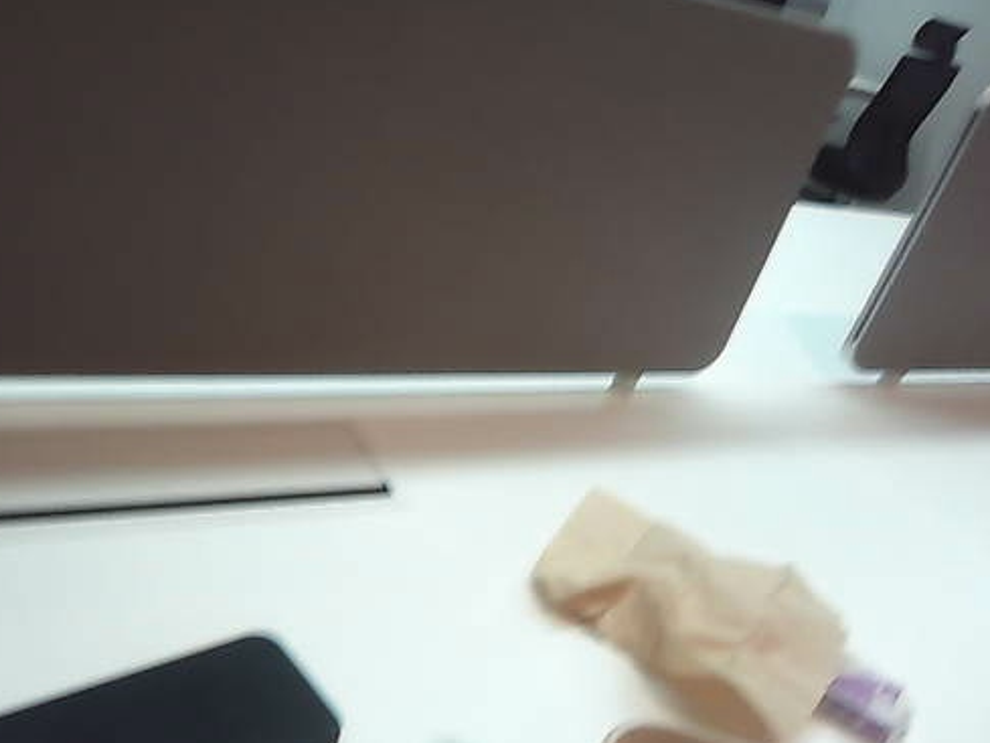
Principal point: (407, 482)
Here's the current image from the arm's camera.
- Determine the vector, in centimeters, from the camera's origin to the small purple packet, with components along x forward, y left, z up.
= (56.2, -28.1, -13.4)
